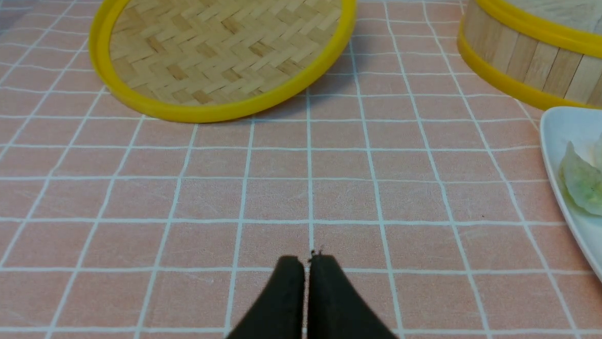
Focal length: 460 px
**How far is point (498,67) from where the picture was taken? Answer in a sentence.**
Seen from the camera, point (498,67) lies at a depth of 434 mm.

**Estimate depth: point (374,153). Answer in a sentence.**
Along the camera's viewing axis, point (374,153) is 364 mm out.

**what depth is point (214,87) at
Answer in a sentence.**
Seen from the camera, point (214,87) lies at a depth of 401 mm.

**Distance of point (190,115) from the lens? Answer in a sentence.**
The z-distance from the camera to point (190,115) is 376 mm.

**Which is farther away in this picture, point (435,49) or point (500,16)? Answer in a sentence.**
Of point (435,49) and point (500,16), the one sitting further away is point (435,49).

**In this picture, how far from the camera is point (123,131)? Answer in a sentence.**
Measured from the camera, point (123,131) is 368 mm away.

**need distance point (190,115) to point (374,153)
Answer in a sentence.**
Point (190,115) and point (374,153) sit about 152 mm from each other.

